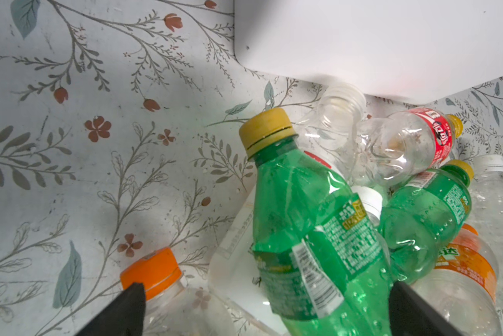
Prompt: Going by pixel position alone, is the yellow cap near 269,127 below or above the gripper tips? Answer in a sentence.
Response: The yellow cap near 269,127 appears above the gripper tips in the camera image.

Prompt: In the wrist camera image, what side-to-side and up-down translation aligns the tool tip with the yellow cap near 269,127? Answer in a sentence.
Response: Lining the jaws up with the yellow cap near 269,127 requires a translation of 0.004 metres right and 0.035 metres up.

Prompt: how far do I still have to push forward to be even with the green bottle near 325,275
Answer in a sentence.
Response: The forward offset of the green bottle near 325,275 from the gripper's fingertips along the gripper's axis is 0.024 metres.

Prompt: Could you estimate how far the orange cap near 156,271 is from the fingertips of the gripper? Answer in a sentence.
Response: The orange cap near 156,271 lies roughly 0.080 metres from the fingertips.

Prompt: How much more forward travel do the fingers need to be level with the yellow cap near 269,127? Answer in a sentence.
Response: The forward offset of the yellow cap near 269,127 from the gripper's fingertips along the gripper's axis is 0.067 metres.

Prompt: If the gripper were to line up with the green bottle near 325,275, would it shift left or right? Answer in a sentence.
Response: For alignment with the green bottle near 325,275, the direction of travel is right.

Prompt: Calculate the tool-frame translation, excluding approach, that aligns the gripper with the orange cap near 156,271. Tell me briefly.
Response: Shift 0.060 metres left and 0.034 metres down.

